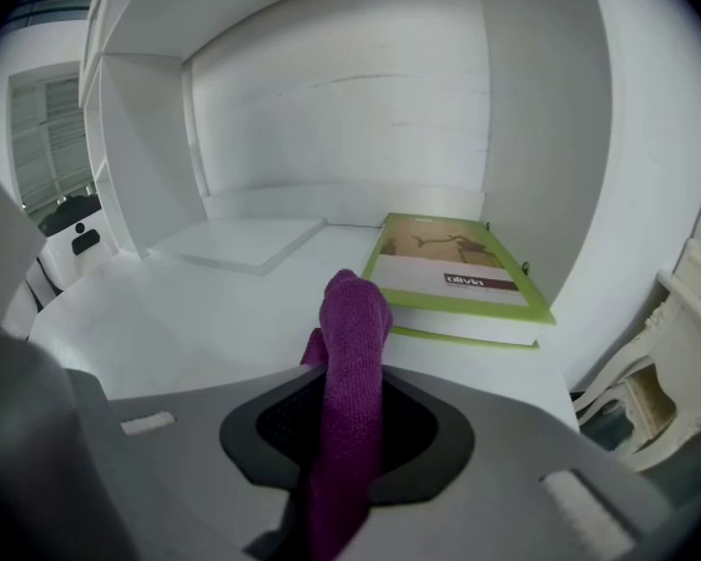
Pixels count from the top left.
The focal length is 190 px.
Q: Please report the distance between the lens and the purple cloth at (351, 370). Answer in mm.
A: 77 millimeters
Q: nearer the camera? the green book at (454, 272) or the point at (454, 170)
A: The green book at (454, 272)
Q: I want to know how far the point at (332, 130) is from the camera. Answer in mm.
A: 289 millimeters
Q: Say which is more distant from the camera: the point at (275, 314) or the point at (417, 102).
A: The point at (417, 102)
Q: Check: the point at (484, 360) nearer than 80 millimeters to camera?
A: No
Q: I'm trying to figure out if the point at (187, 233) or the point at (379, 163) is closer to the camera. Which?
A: The point at (379, 163)
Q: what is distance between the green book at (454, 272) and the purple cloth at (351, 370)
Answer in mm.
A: 132 millimeters
